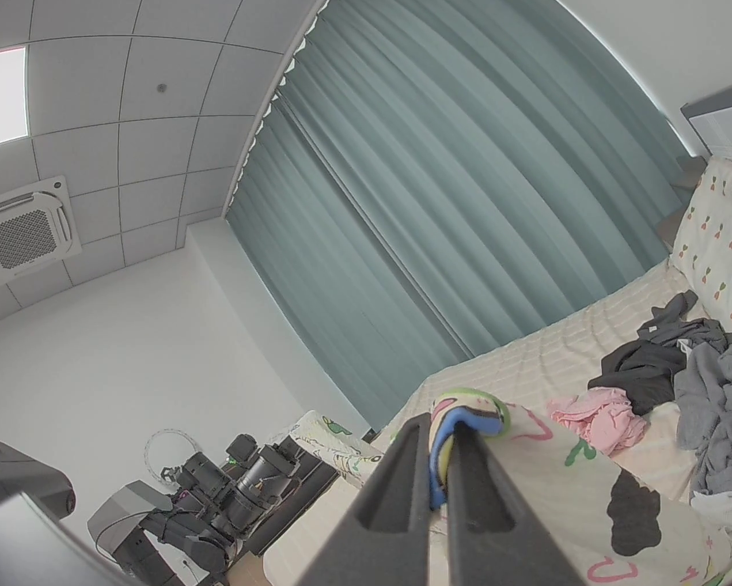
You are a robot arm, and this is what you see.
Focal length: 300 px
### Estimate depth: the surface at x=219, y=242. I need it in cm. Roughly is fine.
Estimated at 321 cm.

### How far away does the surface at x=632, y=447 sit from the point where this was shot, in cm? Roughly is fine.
The depth is 43 cm.

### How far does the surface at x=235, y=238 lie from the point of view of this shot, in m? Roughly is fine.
Roughly 3.32 m from the viewpoint.

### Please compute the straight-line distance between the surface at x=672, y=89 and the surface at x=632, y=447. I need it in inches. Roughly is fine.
The distance is about 45 in.

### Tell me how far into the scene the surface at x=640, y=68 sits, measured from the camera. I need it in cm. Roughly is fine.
The surface at x=640, y=68 sits about 64 cm away.

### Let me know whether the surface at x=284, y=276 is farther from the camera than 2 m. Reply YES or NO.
YES

